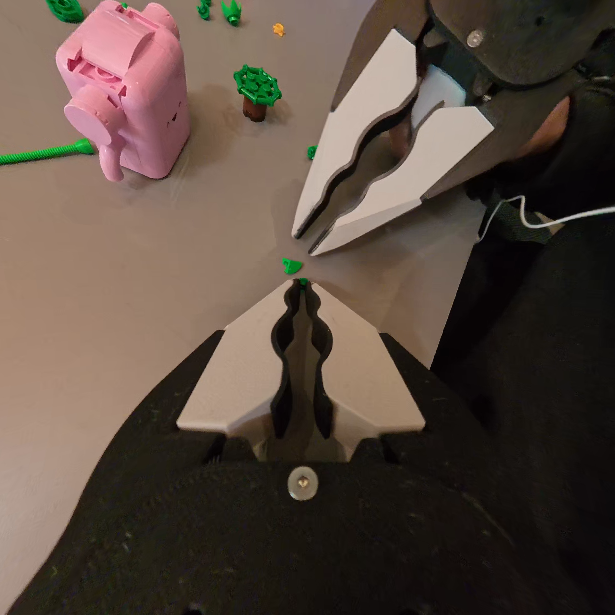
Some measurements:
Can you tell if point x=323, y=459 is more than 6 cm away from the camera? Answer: yes
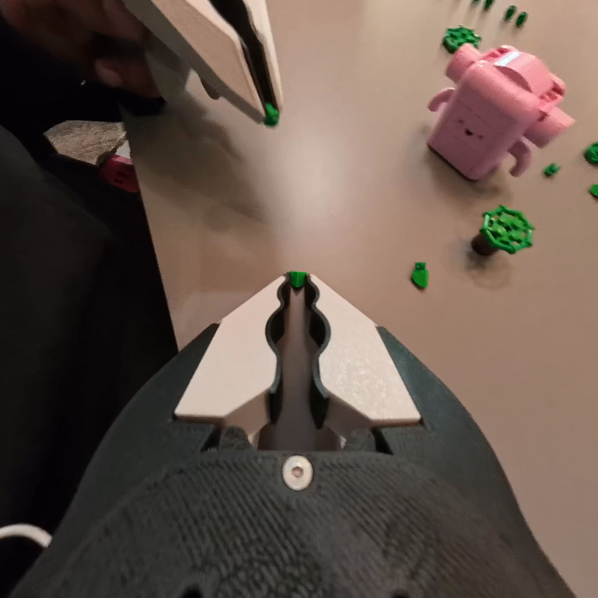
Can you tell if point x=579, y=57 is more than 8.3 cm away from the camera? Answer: yes
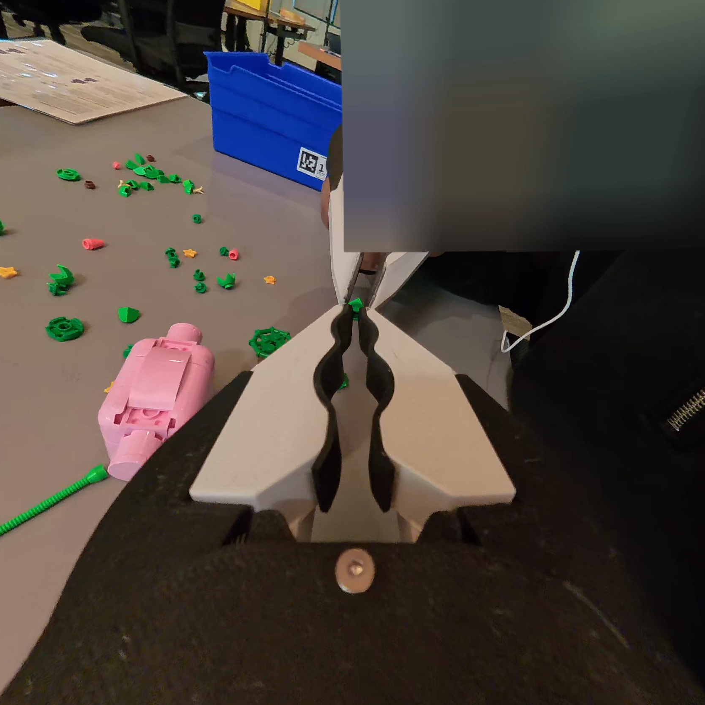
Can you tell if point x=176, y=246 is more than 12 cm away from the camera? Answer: yes
